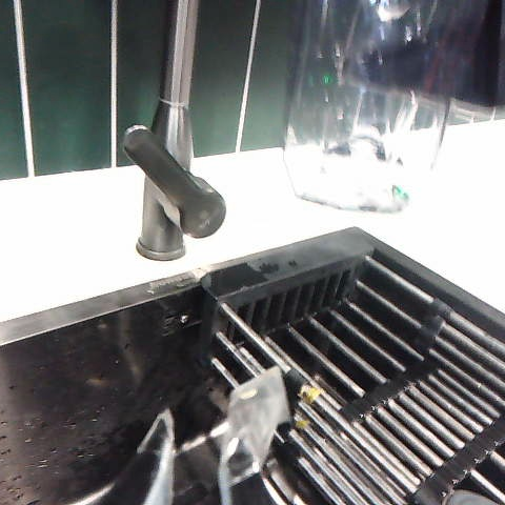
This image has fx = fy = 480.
Relative to the end effector, the faucet falls on the left.
For the fingertips to be even with the faucet, the arm must advance 265mm.
